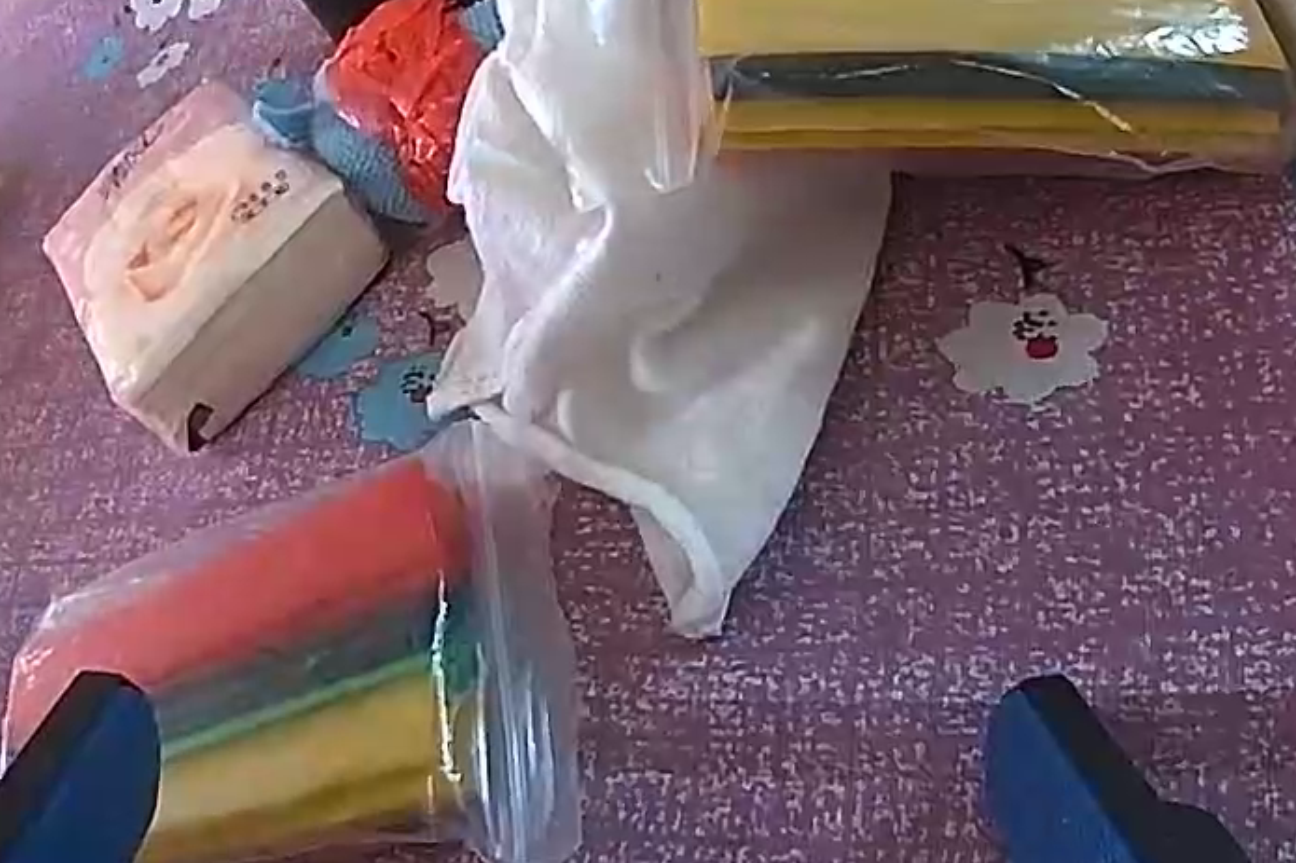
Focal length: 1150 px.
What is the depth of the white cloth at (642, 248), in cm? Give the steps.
True size ≈ 5.8 cm
Edge pixels: (453, 196), (861, 308)
Size in pixels = sqrt((861 - 453)^2 + (308 - 196)^2) = 423 px
Distance = focal length * true size / size in pixels = 1150 * 5.8 / 423 = 15.8 cm
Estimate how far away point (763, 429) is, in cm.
14.4
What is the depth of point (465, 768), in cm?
13.2
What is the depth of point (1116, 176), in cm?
13.9
